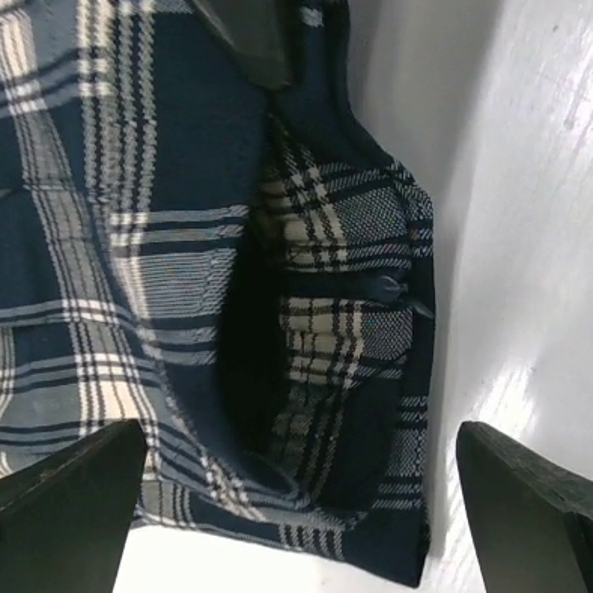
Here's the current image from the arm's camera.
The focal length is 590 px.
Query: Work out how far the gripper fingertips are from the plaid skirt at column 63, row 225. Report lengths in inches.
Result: 4.8
